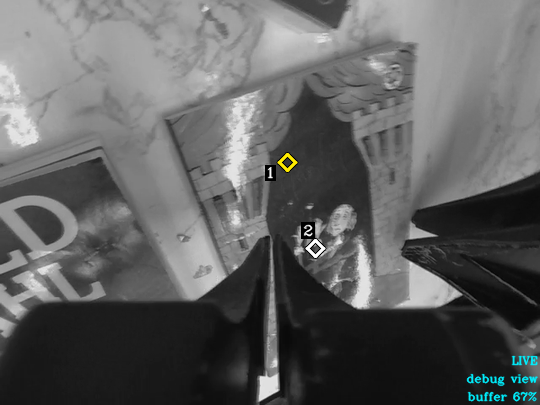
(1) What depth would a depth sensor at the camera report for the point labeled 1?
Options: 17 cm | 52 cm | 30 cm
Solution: 17 cm
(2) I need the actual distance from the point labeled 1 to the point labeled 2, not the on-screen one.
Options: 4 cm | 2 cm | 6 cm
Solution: 6 cm
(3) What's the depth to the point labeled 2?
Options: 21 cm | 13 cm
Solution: 21 cm
